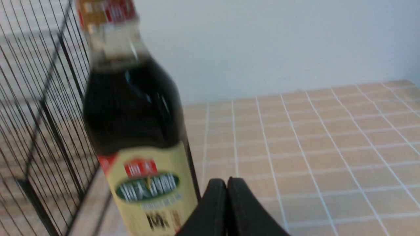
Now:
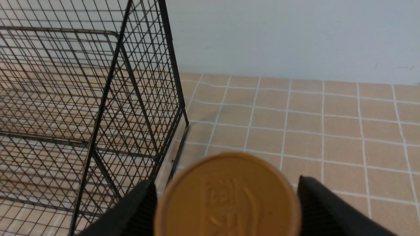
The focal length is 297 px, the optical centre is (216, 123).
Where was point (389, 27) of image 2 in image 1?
[262, 51]
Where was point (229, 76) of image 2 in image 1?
hidden
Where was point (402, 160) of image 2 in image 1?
[290, 131]
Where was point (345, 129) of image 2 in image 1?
[249, 123]
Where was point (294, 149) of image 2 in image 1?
[213, 140]
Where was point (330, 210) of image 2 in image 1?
on the gripper
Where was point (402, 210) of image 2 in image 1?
[292, 157]
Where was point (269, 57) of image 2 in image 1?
[188, 88]
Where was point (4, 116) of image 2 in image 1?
out of view
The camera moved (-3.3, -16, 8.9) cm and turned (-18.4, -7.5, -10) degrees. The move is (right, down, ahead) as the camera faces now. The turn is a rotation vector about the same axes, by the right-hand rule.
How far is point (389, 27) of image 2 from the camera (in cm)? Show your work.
Match in image 1: (262, 51)
Lens distortion: small
With the camera's turn undone = (262, 51) rotated by (18.4, 7.5, 10) degrees = (336, -52)
Disparity in y = -52 - 27 = -79 px
Pixels from centre = -52 - 123 = -175 px
Depth = (focal length * move down - pixels from centre * move ahead) / disparity = (297 * (-16) - (-175) * 8.9) / (-79) = (-4752 - (-1557.5)) / (-79) = -3194.5 / (-79) = 40.4 cm
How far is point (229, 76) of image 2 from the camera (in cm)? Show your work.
Match in image 1: hidden, so can't triangulate
Depth by eye: about 51.0 cm
